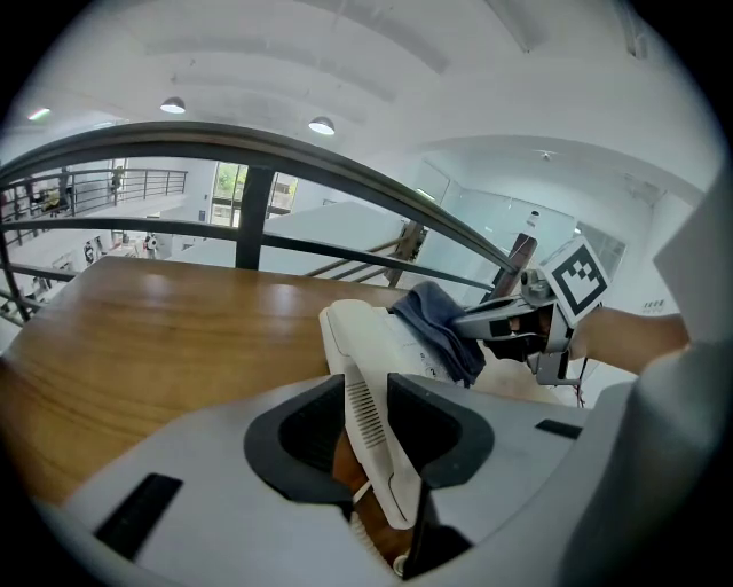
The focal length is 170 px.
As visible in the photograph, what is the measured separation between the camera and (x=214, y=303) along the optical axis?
221 millimetres

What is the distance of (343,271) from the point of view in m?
2.209

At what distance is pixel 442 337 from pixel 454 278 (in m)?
0.733

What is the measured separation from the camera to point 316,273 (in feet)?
6.700

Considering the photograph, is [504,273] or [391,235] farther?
[391,235]

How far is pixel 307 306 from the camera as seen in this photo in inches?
12.08

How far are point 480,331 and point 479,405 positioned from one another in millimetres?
150

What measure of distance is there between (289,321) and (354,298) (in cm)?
16.5

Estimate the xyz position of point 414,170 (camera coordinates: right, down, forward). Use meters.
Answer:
(1.132, -3.041, 3.663)

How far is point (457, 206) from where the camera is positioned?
4552mm

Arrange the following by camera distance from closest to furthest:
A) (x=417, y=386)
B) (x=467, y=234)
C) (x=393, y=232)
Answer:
(x=417, y=386), (x=467, y=234), (x=393, y=232)

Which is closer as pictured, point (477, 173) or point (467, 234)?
point (467, 234)

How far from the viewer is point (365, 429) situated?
11.1 centimetres

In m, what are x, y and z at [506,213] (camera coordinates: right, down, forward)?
(3.437, -1.981, 3.389)

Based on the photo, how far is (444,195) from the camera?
435.9cm

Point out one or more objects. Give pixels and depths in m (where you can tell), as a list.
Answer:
- dark metal railing (286, 155): 0.286 m
- white handset (364, 401)
- cloth (441, 326)

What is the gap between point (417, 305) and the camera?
0.216 meters

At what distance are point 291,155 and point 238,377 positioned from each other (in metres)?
0.408
